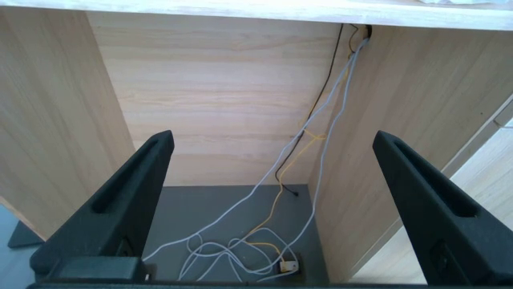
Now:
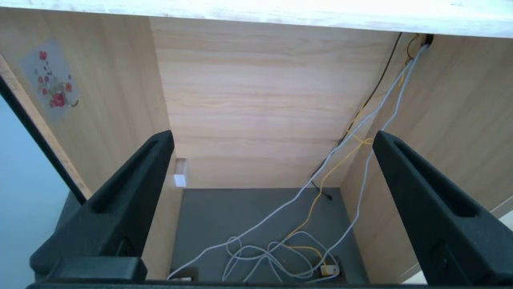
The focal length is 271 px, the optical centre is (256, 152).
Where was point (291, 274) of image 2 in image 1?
[249, 271]
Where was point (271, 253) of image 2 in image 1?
[231, 249]
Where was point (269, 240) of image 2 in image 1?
[231, 237]
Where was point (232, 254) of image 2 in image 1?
[192, 251]
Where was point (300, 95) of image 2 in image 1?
[251, 91]
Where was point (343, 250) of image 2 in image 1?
[304, 246]
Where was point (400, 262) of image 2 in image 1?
[351, 255]
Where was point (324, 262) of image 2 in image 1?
[282, 258]
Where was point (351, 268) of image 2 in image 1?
[311, 264]
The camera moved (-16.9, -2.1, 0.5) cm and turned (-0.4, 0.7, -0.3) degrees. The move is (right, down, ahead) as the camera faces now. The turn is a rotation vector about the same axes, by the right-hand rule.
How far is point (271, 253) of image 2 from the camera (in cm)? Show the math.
In image 1: (231, 249)
Lens distortion: small
With the camera's turn undone = (231, 249) rotated by (0.4, -0.7, 0.3) degrees = (227, 247)
Shift in x = 227 - 271 = -44 px
Pixels from centre = 227 - 256 = -29 px
Depth = (focal length × move right - pixels from centre × move ahead) / shift = (271 × (-16.9) - (-29) × 0.5) / (-44) = (-4579.9 - (-14.5)) / (-44) = -4565.4 / (-44) = 103.8 cm
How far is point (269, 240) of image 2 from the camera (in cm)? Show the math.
In image 1: (231, 237)
Lens distortion: small
With the camera's turn undone = (231, 237) rotated by (0.4, -0.7, 0.3) degrees = (227, 235)
Shift in x = 227 - 269 = -42 px
Pixels from centre = 227 - 256 = -29 px
Depth = (focal length × move right - pixels from centre × move ahead) / shift = (271 × (-16.9) - (-29) × 0.5) / (-42) = (-4579.9 - (-14.5)) / (-42) = -4565.4 / (-42) = 108.7 cm
